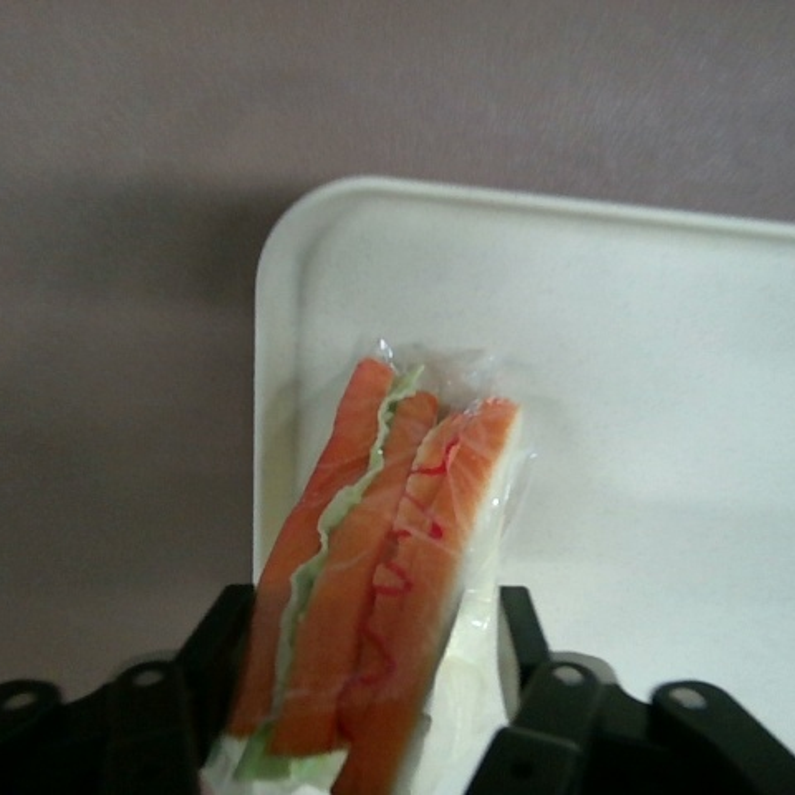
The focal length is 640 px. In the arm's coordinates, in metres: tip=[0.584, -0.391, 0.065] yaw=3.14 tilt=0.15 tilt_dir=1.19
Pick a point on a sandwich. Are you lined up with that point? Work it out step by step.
Sandwich: pixel (383, 563)
Where the gripper would land: (381, 611)
Gap right in the image ≈ 0.004 m
Gap up in the image ≈ 0.023 m
Image right, in the arm's axes = (cos(yaw), sin(yaw)) = (cos(3.14), sin(3.14)) = (-1.000, 0.002)
Image up, in the arm's axes = (-sin(yaw), cos(yaw)) = (-0.002, -1.000)
Move = gap right · image right + gap up · image up = 0.004 · (-1.000, 0.002) + 0.023 · (-0.002, -1.000) = (-0.004, -0.023) m
Goal = tip + move = (0.584, -0.391) + (-0.004, -0.023) = (0.580, -0.414) m
Distance to move = √((-0.004)² + (-0.023)²) = 0.023 m
Lined up (within 0.02 m)? 0.023 ≥ 0.02, so no
